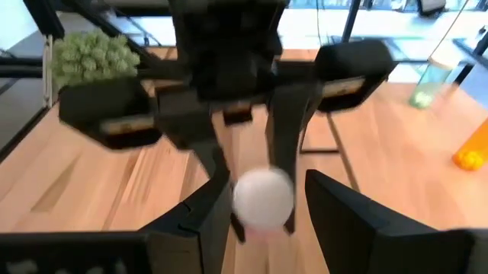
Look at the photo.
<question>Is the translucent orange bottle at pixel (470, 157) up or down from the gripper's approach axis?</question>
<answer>down</answer>
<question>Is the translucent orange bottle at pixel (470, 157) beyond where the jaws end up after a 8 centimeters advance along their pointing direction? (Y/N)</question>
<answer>Y</answer>
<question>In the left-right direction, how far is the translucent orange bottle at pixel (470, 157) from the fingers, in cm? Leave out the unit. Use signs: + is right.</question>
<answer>20.0</answer>
